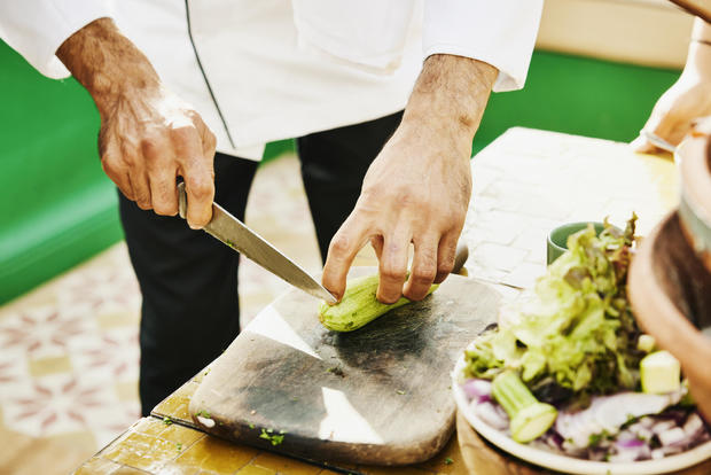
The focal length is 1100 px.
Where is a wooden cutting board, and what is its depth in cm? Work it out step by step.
Position in the image: (345, 378)
Edge pixels: (192, 412), (494, 320)
Apparent span = √((494 - 192)² + (412 - 320)²) = 316 px
Real span ≈ 28.2 cm
Depth = focal length · real span / apparent span = 1100 · 28.2 / 316 = 98.2 cm
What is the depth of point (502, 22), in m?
1.09
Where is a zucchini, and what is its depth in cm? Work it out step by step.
Position in the image: (358, 305)
Edge pixels: (319, 319), (437, 285)
Apparent span = √((437 - 319)² + (319 - 285)²) = 123 px
Real span ≈ 11.5 cm
Depth = focal length · real span / apparent span = 1100 · 11.5 / 123 = 102.8 cm
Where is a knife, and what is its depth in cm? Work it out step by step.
Position in the image: (256, 248)
Edge pixels: (178, 194), (335, 302)
Apparent span = √((335 - 178)² + (302 - 194)²) = 191 px
Real span ≈ 18.2 cm
Depth = focal length · real span / apparent span = 1100 · 18.2 / 191 = 104.8 cm
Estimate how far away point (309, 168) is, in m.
1.41
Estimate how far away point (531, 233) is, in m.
1.26
